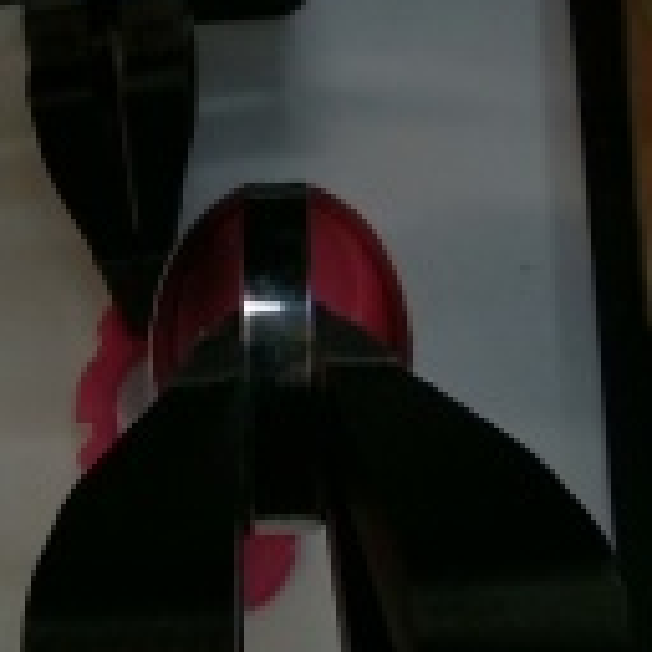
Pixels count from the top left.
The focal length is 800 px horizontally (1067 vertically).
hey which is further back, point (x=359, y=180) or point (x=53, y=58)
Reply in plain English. I think point (x=359, y=180).
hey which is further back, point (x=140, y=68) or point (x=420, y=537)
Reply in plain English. I think point (x=140, y=68).
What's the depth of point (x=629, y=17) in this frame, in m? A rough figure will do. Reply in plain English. Approximately 0.30 m.
